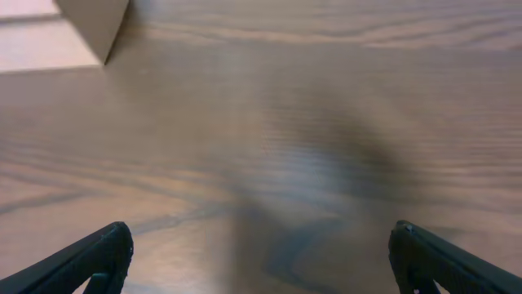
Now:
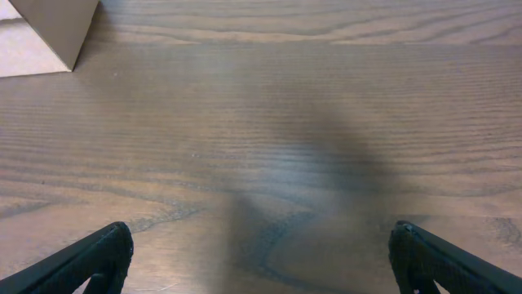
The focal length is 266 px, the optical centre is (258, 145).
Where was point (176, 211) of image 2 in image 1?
[200, 210]
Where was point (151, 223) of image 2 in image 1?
[177, 220]
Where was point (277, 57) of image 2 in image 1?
[305, 58]
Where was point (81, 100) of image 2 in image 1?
[111, 95]
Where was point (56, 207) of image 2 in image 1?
[85, 199]
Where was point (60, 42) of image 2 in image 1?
[94, 39]
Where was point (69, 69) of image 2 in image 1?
[102, 64]
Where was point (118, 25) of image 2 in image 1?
[148, 22]
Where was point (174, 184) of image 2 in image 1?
[198, 183]
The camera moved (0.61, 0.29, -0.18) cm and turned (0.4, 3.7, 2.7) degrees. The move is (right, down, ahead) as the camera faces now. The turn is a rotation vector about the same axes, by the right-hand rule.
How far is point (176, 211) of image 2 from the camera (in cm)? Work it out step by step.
Match in image 1: (200, 210)
Lens distortion: small
Without the rotation = (200, 210) rotated by (-0.4, -3.7, -2.7) degrees = (185, 216)
Shift in x = 185 - 176 = 9 px, too small to triangulate
Depth by eye ~ 19.3 cm
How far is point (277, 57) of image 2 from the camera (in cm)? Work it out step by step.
Match in image 1: (305, 58)
Lens distortion: small
Without the rotation = (305, 58) rotated by (-0.4, -3.7, -2.7) degrees = (283, 59)
Shift in x = 283 - 277 = 6 px, too small to triangulate
Depth by eye ~ 27.1 cm
